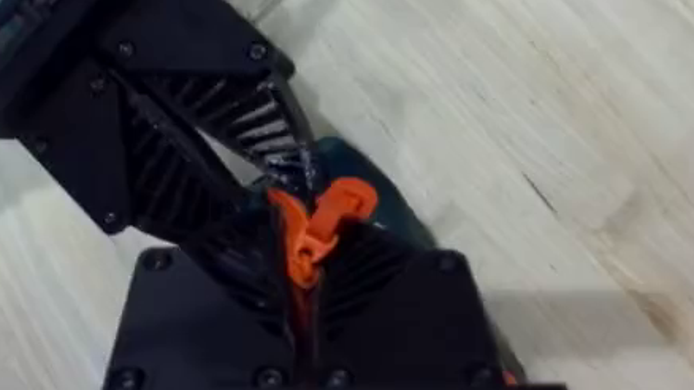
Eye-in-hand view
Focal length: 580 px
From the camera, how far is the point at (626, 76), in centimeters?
Maybe 37.8 centimeters.

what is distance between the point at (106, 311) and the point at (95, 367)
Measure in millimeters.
Approximately 37 millimeters.

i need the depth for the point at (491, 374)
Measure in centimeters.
Its depth is about 13.4 centimeters.

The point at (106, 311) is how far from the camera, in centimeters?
The camera is 38.6 centimeters from the point at (106, 311).

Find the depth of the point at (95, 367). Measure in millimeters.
The camera is 381 millimeters from the point at (95, 367).

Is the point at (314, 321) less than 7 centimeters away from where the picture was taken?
No

